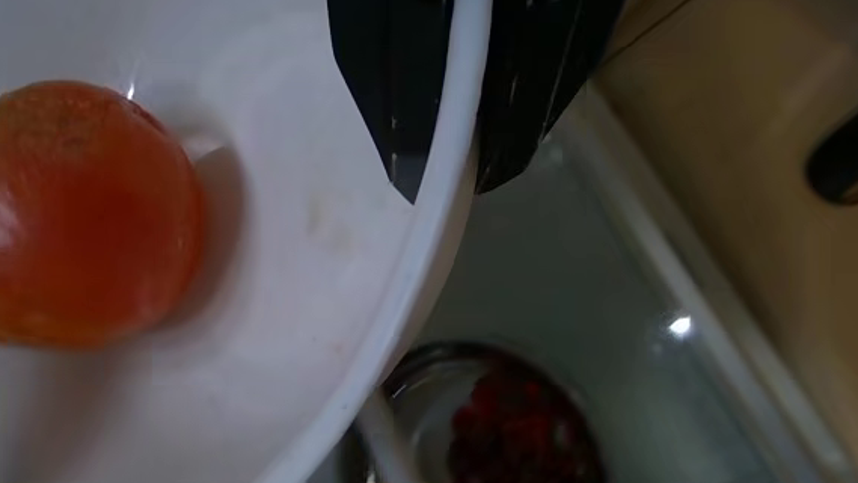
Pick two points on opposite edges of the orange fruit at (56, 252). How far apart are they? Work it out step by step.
Real size ≈ 5.9 cm
Opposite edges: (48, 347), (73, 82)
Size in pixels = √((73 - 48)² + (347 - 82)²) = 266 px
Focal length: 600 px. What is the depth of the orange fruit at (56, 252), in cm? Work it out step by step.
Distance from the camera = focal length × real size / size in pixels = 600 × 5.9 / 266 = 13.3 cm
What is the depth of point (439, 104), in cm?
6.6
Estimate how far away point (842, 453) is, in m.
0.557
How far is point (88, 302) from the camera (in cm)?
12.9
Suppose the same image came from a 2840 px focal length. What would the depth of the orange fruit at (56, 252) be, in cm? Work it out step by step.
Distance from the camera = focal length × real size / size in pixels = 2840 × 5.9 / 266 = 63.0 cm
